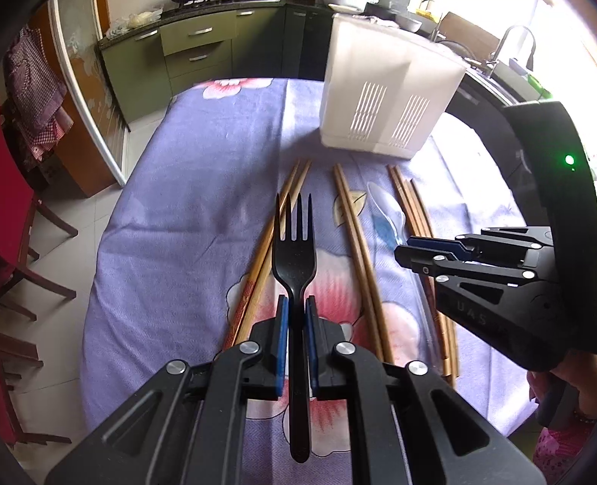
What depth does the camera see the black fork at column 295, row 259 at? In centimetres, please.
13.6 centimetres

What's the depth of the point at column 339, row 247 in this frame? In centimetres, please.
20.9 centimetres

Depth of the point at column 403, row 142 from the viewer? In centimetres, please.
25.5 centimetres

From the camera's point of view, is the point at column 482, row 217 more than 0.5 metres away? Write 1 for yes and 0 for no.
0

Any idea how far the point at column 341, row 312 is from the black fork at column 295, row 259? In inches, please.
3.0 inches

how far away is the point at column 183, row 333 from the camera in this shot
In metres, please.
0.161 metres

